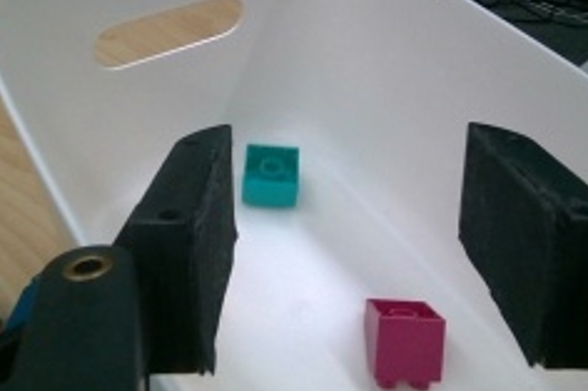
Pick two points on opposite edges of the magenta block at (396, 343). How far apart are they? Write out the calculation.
Real size: about 3.4 cm
Endpoints: (368, 342), (442, 347)
Size in pixels = sqrt((442 - 368)^2 + (347 - 342)^2) = 74 px
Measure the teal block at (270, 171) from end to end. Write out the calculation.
Real size: about 3.6 cm
Endpoints: (270, 145), (270, 205)
Size in pixels = 205 - 145 = 60 px
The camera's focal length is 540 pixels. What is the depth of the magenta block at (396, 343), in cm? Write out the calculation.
Depth = focal length * real size / size in pixels = 540 * 3.4 / 74 = 24.8 cm
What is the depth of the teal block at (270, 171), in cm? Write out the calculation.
Depth = focal length * real size / size in pixels = 540 * 3.6 / 60 = 32.4 cm
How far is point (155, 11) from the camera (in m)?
0.26
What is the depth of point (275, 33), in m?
0.31
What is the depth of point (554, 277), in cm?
7.1
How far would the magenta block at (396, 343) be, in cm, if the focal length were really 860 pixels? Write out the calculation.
Depth = focal length * real size / size in pixels = 860 * 3.4 / 74 = 39.5 cm
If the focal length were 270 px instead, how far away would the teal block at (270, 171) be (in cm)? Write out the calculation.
Depth = focal length * real size / size in pixels = 270 * 3.6 / 60 = 16.2 cm
